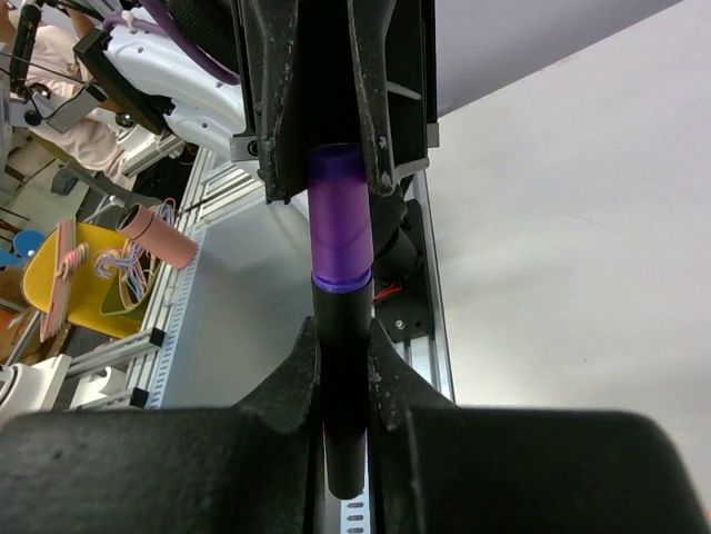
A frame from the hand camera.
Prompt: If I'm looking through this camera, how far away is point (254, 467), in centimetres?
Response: 3.6 cm

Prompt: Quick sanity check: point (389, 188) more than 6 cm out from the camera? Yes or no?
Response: yes

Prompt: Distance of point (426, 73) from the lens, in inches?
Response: 5.7 in

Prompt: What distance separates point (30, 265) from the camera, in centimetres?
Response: 147.7 cm

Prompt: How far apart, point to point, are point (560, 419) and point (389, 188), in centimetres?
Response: 5.5 cm

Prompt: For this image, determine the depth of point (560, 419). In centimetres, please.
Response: 3.4 cm

